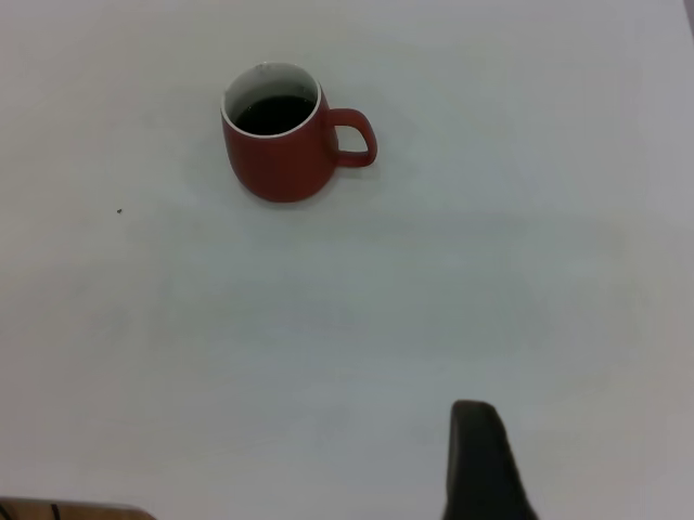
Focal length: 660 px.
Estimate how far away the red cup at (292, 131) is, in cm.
53.5
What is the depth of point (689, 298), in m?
0.512
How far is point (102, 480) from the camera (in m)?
0.463
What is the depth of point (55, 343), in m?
0.515
